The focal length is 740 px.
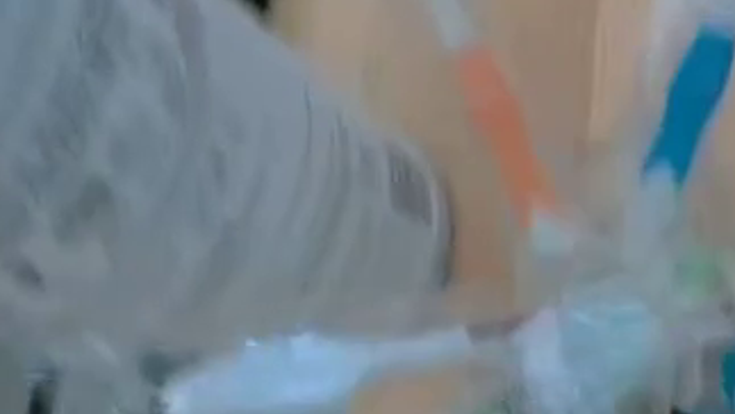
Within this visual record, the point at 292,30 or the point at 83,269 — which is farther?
the point at 292,30

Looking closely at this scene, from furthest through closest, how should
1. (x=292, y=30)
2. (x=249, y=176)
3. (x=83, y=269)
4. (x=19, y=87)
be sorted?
(x=292, y=30), (x=249, y=176), (x=83, y=269), (x=19, y=87)

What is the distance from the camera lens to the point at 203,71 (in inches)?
6.75

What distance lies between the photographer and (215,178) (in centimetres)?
17.7

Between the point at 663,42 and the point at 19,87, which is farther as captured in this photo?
the point at 663,42

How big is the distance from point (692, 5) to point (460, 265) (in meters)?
0.13

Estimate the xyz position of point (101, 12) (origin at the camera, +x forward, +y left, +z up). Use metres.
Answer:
(0.150, 0.047, 0.035)

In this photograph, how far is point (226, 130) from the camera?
17.7cm

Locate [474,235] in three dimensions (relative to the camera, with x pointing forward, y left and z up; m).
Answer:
(0.282, -0.041, -0.011)

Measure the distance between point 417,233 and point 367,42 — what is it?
0.11m

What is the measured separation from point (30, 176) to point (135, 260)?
33mm

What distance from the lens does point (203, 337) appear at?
0.688 ft

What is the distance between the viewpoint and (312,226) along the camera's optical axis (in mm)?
208

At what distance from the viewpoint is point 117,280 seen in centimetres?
17.2

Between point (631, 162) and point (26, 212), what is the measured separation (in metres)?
0.19

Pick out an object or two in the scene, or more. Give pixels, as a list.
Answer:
- pale toothbrush (278, 392)

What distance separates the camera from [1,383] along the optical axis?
1.68 m

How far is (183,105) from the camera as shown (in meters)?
0.17
